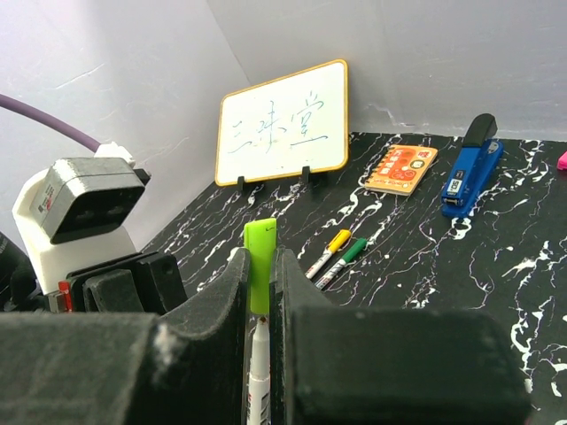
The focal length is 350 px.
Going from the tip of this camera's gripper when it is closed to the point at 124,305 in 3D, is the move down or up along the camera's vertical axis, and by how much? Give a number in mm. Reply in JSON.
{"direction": "down", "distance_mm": 29}

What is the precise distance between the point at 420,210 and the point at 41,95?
0.660 metres

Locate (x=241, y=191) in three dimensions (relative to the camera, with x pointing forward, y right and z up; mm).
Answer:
(691, -84, 48)

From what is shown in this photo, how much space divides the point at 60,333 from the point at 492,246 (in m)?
0.443

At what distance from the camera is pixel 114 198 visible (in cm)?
17.9

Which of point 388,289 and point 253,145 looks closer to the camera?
point 388,289

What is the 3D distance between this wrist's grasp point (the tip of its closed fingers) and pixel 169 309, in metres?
0.083

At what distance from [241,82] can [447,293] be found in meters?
0.691

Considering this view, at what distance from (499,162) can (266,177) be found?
383mm

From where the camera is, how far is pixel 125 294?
0.586ft

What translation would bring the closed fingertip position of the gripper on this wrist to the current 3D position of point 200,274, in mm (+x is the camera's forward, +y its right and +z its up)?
(445, -134, -83)

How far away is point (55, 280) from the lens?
17.4cm

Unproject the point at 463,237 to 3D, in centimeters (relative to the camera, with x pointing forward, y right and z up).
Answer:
(41.7, 21.6, -2.6)

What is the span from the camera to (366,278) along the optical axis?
437 millimetres

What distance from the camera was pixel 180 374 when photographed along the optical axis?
0.044 m

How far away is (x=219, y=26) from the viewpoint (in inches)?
31.11

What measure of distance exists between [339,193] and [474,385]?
0.561 metres

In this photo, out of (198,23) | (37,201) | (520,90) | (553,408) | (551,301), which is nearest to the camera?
(37,201)

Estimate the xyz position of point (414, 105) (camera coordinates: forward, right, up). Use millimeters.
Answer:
(601, 226, 191)

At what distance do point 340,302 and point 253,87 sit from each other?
0.504 meters

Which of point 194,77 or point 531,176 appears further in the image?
point 194,77

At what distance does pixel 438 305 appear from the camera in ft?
1.219

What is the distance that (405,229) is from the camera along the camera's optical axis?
0.466m

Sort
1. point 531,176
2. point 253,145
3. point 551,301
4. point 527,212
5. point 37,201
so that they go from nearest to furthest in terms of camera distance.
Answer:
point 37,201
point 551,301
point 527,212
point 531,176
point 253,145

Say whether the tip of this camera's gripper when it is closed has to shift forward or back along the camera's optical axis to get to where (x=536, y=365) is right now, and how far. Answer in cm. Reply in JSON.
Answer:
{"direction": "forward", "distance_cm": 14.4}

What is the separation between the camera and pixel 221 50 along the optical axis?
0.802 metres

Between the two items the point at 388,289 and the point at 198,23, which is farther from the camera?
the point at 198,23
